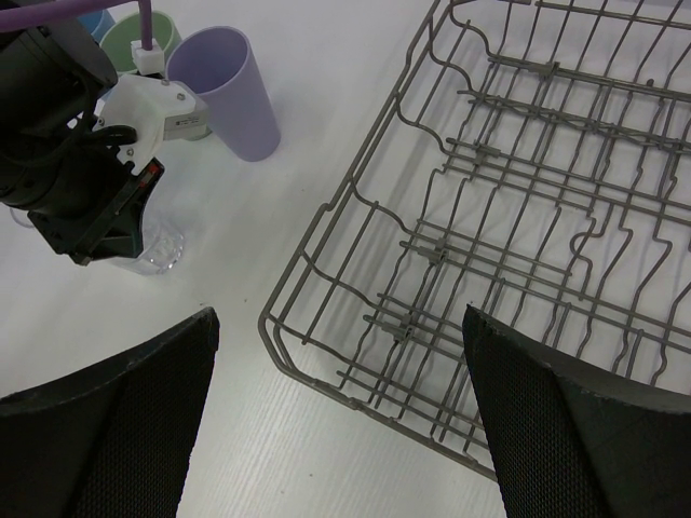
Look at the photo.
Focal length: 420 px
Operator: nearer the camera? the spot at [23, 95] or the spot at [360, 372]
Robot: spot at [23, 95]
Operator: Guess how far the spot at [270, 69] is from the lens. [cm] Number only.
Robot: 55.3
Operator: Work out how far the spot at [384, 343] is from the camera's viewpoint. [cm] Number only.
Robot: 39.2
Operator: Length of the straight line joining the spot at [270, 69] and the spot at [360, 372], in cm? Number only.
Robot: 40.7
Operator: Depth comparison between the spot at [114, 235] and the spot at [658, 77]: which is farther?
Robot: spot at [658, 77]
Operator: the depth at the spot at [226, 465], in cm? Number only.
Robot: 38.2
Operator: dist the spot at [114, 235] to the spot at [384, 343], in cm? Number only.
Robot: 24.9
